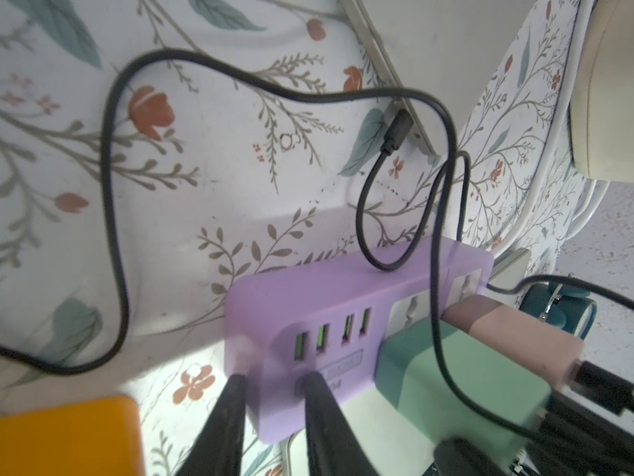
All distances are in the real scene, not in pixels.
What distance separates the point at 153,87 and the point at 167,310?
6.4 cm

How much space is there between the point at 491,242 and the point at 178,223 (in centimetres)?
25.5

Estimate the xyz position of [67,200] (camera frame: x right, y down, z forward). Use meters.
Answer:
(-0.065, -0.009, 0.061)

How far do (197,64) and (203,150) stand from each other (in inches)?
0.85

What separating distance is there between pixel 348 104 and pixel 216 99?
52 millimetres

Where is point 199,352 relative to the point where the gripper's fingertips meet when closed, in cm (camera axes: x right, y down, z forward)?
(-3.3, -0.8, 0.3)

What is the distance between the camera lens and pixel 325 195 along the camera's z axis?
0.11 m

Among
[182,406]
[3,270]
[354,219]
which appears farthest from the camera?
[354,219]

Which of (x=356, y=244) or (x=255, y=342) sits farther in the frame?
(x=356, y=244)

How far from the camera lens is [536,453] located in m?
0.12

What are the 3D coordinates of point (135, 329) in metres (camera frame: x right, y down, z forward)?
(-0.060, 0.028, 0.080)

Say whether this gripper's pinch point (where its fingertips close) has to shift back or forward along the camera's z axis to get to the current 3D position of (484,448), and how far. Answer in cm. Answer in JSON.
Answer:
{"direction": "back", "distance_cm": 3.2}

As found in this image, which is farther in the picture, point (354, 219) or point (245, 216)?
point (354, 219)

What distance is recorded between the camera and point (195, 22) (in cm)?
6.7

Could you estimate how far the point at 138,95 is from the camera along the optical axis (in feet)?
0.21

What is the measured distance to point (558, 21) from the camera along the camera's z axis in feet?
0.64

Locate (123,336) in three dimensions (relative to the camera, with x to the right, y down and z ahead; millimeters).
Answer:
(-62, 29, 77)

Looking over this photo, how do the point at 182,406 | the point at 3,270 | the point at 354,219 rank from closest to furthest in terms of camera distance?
the point at 3,270
the point at 182,406
the point at 354,219

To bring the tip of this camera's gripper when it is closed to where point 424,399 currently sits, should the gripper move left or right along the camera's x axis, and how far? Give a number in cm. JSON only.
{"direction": "right", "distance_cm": 4.4}

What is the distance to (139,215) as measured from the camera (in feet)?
0.24

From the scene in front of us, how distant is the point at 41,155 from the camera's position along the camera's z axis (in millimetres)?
55

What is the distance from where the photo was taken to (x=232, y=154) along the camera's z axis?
83 mm

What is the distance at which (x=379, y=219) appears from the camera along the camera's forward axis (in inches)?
5.53

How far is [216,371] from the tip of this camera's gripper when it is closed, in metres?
0.03

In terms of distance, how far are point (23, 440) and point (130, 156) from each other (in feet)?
0.26
